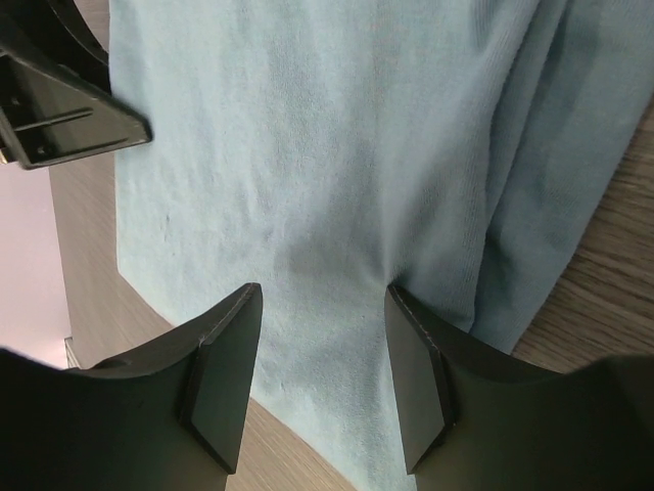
Is the cloth at [348, 147] within a radius of 70 millimeters around the gripper fingertips?
Yes.
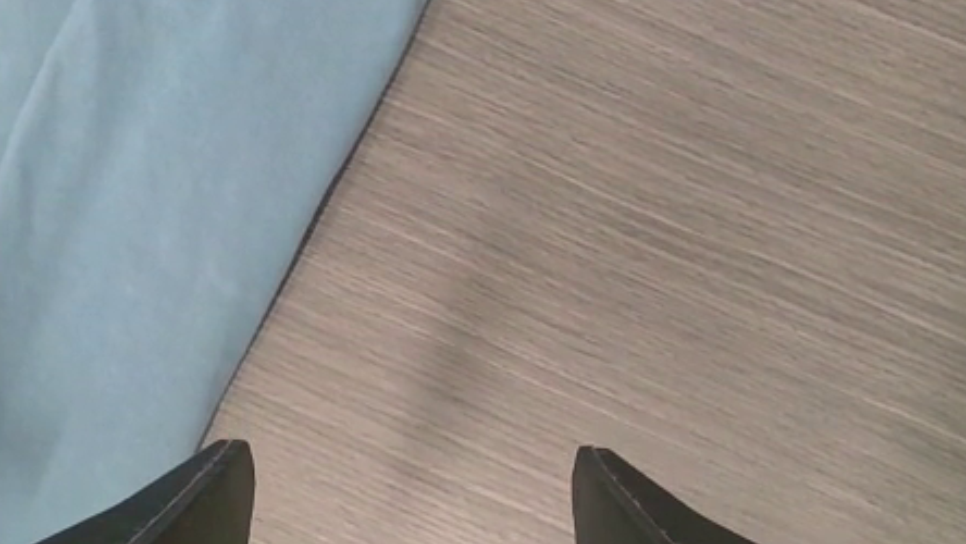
Is the cloth at [59, 81] within a radius of 600 millimeters around the gripper fingertips?
Yes.
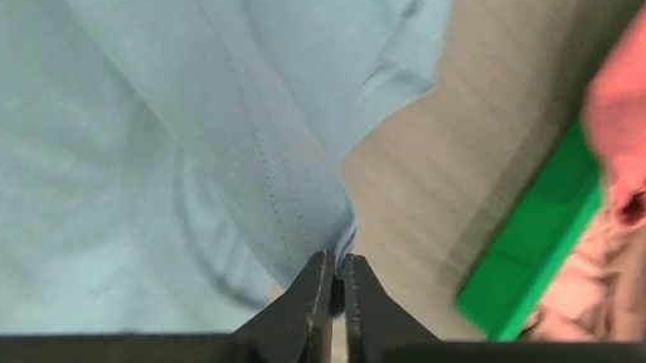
Is the cloth at [166, 69] within a radius of 200 millimeters around the gripper fingertips?
Yes.
